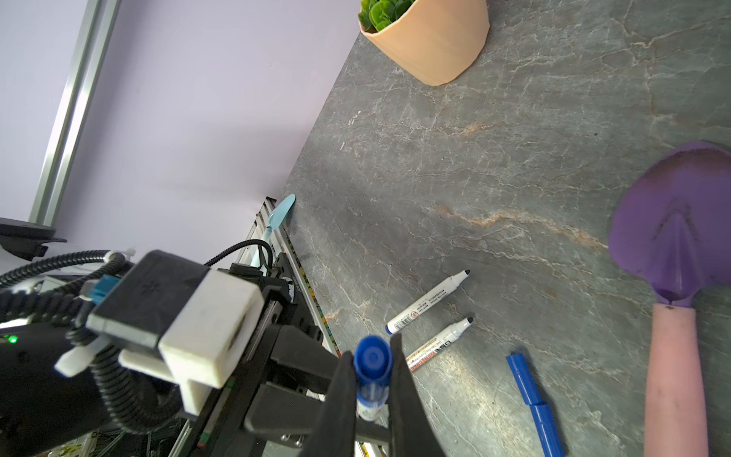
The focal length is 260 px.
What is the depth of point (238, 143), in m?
0.618
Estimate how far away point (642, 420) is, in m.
0.169
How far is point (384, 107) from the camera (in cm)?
44.7
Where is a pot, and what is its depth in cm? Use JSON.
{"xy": [431, 43], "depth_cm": 29.2}
